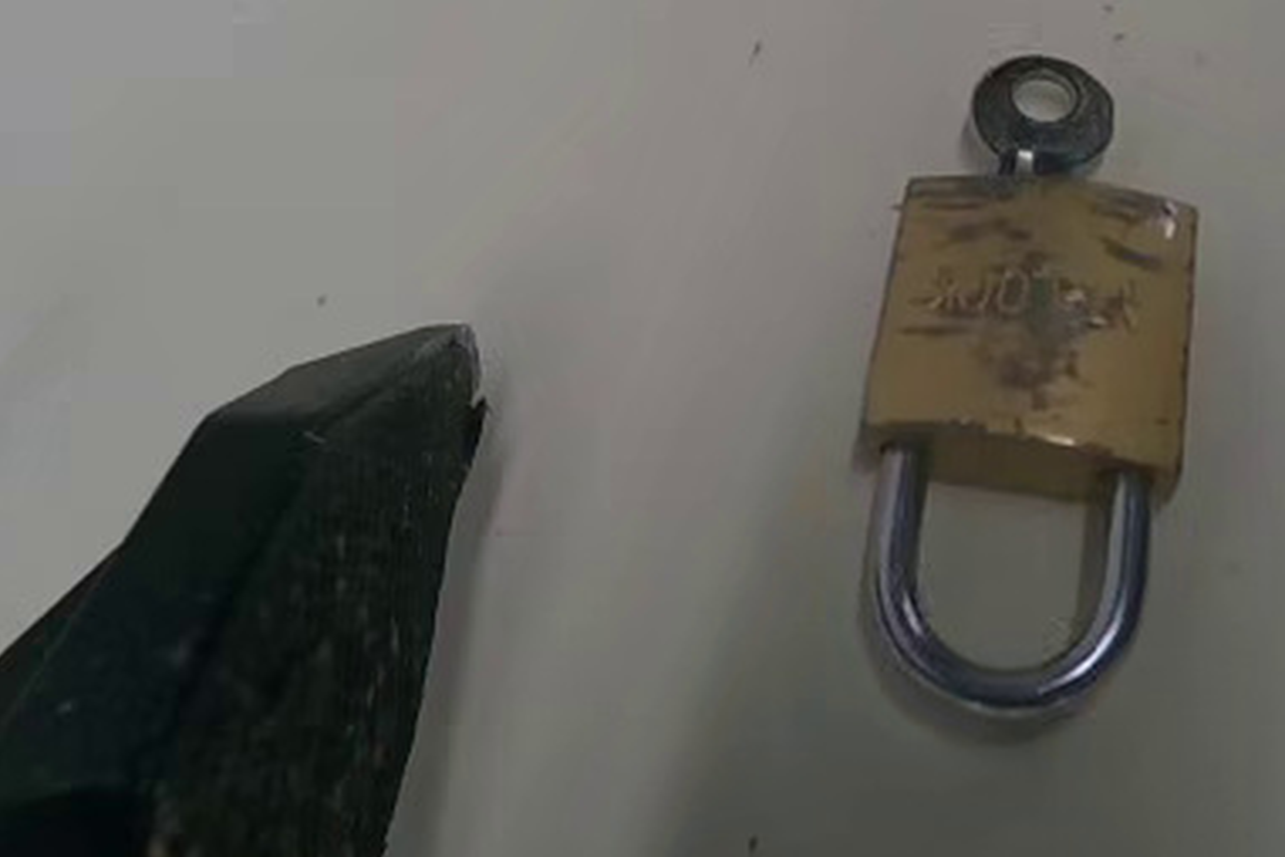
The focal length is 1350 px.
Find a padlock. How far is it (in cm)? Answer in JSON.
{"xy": [1033, 342], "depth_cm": 9.6}
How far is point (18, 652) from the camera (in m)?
0.066
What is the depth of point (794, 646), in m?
0.097
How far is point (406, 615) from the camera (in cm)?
8.3
